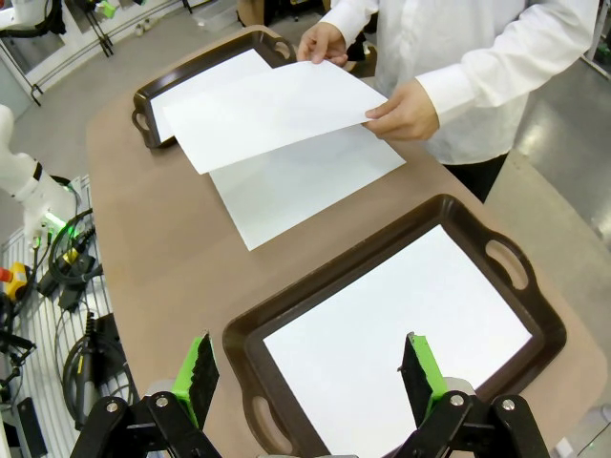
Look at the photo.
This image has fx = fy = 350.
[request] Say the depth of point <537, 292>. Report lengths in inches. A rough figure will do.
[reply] Approx. 15 inches.
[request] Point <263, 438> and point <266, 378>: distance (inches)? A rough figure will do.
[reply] Approx. 3 inches.
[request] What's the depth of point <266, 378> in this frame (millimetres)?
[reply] Approx. 416 millimetres.
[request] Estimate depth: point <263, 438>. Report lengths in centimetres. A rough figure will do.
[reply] Approx. 36 centimetres.
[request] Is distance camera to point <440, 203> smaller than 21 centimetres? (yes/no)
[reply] No.
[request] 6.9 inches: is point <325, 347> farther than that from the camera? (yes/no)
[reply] Yes.
